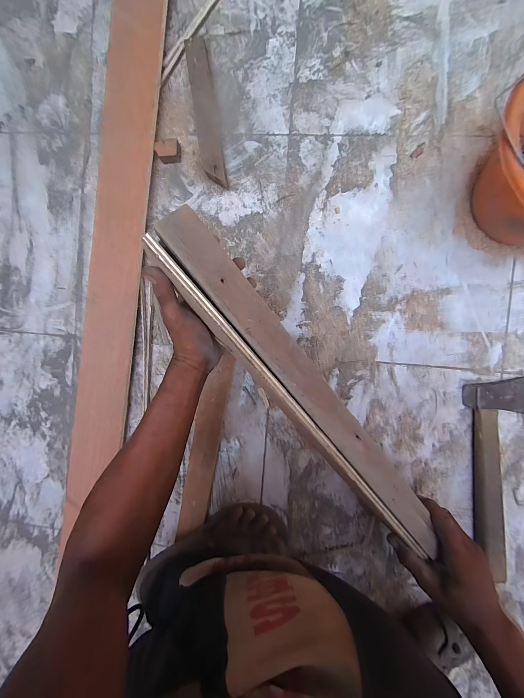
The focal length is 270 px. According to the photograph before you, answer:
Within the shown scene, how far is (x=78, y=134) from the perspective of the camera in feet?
1.754

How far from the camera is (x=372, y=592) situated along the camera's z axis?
49.4cm

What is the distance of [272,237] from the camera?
1.659ft

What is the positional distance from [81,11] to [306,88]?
45.7 cm

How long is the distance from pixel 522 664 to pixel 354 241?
0.576 metres

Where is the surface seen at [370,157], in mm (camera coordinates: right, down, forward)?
(192, -339, 485)

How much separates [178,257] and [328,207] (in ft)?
1.205

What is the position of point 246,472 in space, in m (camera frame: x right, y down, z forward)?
(-0.030, 0.237, 0.526)

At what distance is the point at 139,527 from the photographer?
0.289 meters

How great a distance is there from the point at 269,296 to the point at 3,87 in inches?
26.24

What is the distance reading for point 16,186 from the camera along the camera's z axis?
1.796 ft

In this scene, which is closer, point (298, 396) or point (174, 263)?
point (174, 263)

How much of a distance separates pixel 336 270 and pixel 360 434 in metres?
0.306

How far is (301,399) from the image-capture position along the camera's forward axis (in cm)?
28.0

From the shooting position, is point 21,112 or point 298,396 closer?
point 298,396

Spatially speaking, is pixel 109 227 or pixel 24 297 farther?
pixel 24 297

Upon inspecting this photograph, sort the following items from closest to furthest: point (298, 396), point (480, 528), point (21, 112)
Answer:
point (298, 396) < point (480, 528) < point (21, 112)

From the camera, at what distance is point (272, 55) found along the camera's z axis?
49.5cm

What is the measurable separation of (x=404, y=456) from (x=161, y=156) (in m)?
0.697

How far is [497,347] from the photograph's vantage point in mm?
468

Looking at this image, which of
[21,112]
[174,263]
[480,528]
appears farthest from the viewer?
[21,112]

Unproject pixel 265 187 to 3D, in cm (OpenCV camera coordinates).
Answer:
(0.6, -29.8, 50.5)

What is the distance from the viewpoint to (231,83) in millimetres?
502
